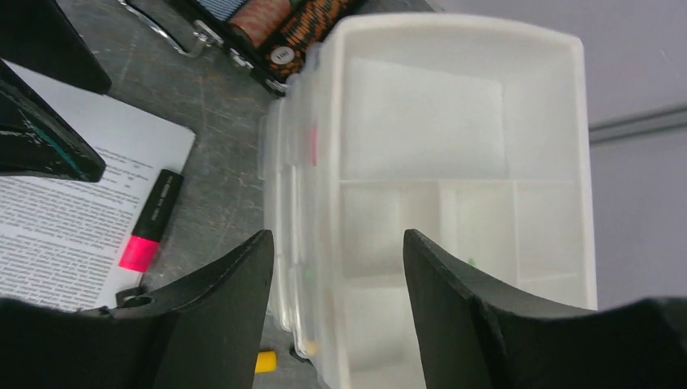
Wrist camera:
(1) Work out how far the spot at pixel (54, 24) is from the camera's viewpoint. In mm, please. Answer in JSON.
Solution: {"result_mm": 206}
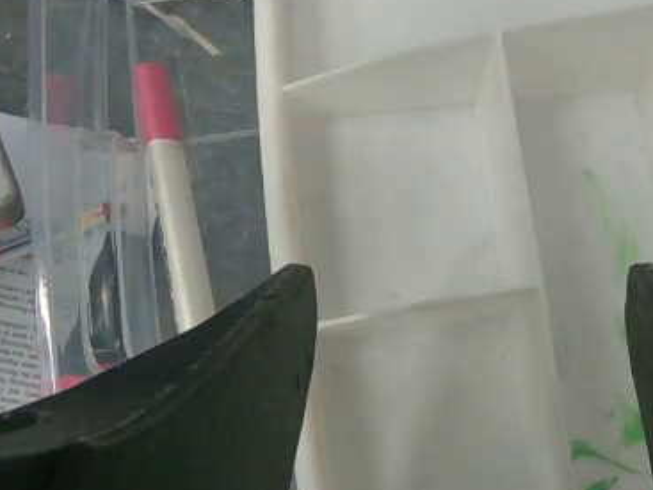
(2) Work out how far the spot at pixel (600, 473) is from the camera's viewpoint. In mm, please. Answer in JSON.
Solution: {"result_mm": 196}
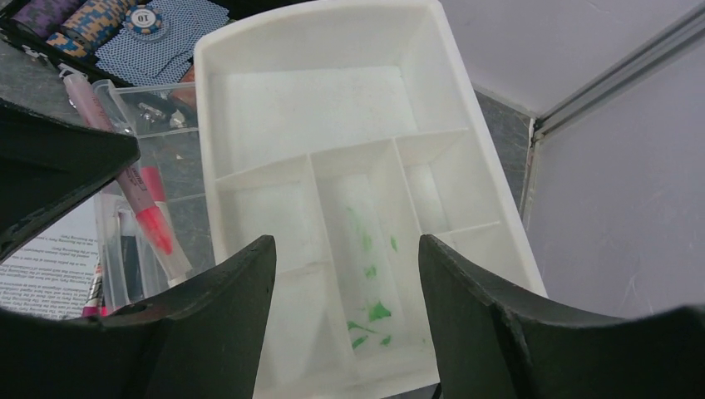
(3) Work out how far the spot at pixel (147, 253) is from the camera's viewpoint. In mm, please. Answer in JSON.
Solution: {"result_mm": 393}
